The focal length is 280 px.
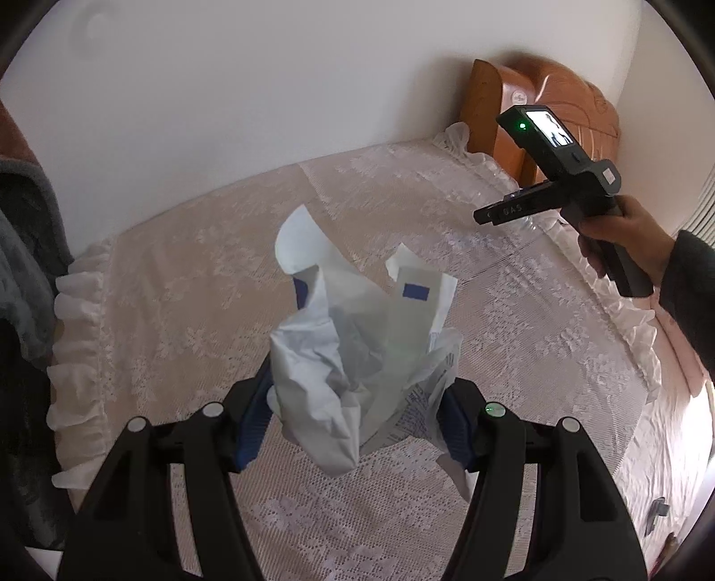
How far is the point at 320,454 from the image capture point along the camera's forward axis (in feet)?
0.22

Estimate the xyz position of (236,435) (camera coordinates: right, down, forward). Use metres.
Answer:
(-0.033, 0.042, 0.066)

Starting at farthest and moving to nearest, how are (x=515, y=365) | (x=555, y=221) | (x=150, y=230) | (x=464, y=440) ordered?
(x=555, y=221)
(x=150, y=230)
(x=515, y=365)
(x=464, y=440)

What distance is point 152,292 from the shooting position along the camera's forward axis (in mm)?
237

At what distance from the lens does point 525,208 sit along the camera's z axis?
21.5 cm

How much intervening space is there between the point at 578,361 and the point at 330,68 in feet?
1.57

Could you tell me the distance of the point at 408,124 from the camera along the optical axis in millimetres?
423

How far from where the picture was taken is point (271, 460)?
166 millimetres

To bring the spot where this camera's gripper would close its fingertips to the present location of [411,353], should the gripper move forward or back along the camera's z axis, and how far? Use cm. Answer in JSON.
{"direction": "back", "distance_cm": 4.3}

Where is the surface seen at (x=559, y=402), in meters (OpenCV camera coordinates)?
(0.199, 0.107, 0.193)

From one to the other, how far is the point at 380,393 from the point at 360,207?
0.28m

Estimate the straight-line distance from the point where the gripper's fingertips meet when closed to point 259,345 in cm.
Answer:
11.6

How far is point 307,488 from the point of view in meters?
0.16

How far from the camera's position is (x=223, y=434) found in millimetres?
66

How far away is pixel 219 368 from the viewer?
202mm

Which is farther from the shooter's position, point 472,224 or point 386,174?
point 386,174

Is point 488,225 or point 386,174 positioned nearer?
point 488,225

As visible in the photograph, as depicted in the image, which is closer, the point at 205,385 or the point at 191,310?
the point at 205,385

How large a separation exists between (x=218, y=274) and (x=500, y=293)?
0.960ft

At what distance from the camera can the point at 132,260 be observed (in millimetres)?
263

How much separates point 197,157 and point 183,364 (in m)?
0.27

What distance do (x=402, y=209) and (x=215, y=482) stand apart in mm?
330

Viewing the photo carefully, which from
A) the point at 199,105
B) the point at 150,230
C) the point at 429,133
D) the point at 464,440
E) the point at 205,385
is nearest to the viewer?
the point at 464,440

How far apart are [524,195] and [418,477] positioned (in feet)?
0.84

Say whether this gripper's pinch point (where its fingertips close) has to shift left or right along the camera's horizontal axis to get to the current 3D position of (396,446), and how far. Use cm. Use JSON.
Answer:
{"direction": "right", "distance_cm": 3.2}

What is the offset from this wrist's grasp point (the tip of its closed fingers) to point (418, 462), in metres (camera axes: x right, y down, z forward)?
(0.049, 0.091, 0.040)

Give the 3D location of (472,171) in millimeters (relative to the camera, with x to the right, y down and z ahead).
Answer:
(202, -203, 402)
